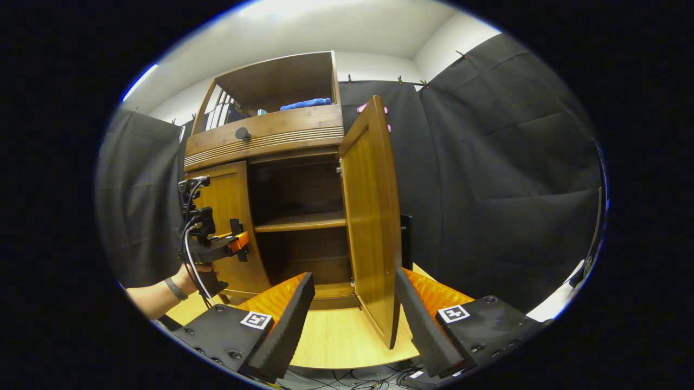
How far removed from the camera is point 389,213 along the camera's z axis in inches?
7.64

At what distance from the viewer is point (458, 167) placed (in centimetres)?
91.6

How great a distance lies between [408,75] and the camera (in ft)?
3.780

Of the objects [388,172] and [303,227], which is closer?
[388,172]

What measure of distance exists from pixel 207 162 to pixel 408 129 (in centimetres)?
118.4

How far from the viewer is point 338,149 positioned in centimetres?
49.0

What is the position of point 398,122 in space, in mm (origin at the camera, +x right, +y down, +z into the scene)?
(354, -614, 1082)

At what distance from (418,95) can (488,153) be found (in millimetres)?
828

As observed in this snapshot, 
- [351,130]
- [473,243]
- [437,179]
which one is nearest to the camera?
[351,130]

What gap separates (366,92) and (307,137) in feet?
3.247

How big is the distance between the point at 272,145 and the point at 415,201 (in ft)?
3.053

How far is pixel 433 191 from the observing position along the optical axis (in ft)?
3.535

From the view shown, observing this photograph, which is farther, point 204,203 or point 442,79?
point 442,79

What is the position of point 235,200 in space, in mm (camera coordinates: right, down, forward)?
(-352, 3, 459)

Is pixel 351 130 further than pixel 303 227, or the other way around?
pixel 303 227

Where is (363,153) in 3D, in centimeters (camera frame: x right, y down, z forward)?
(2.5, -8.5, 27.4)

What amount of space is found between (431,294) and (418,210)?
3.501 feet

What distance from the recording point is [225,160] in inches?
17.28

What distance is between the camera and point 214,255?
24.0cm

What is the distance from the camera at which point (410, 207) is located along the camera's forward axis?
1.079 meters

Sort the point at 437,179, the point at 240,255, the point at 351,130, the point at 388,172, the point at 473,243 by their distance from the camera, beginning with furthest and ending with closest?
1. the point at 437,179
2. the point at 473,243
3. the point at 240,255
4. the point at 351,130
5. the point at 388,172

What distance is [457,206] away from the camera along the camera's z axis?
3.106 ft

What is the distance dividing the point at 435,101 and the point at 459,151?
52.5 centimetres
